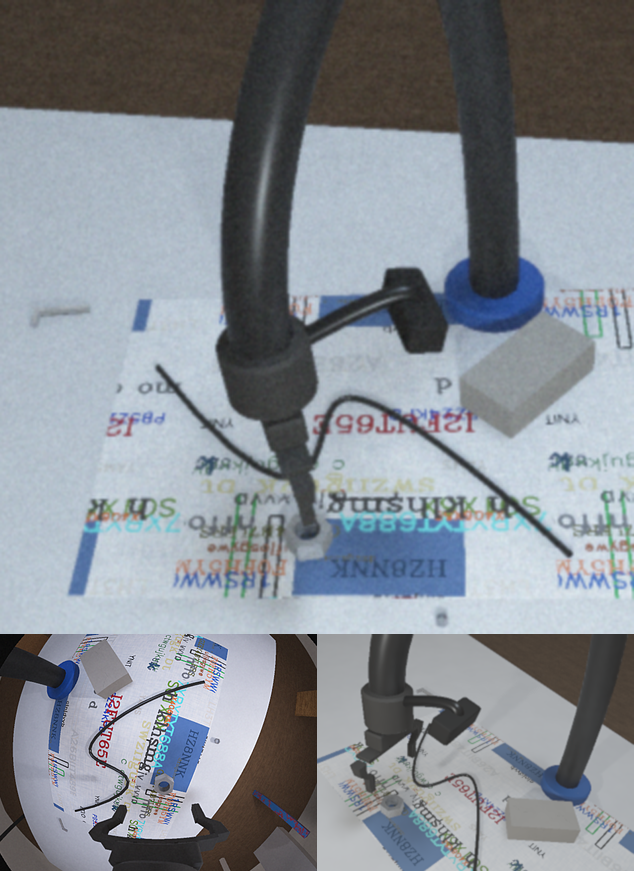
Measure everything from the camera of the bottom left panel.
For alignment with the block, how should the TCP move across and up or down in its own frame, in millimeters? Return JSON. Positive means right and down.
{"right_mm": -83, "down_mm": -197}
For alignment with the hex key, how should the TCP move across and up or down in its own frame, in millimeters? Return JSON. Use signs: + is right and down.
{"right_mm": -319, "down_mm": 167}
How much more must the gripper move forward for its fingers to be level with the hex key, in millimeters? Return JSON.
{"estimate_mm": 49}
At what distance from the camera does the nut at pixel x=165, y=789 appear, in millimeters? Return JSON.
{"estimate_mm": 208}
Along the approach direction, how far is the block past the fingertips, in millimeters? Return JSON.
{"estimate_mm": 45}
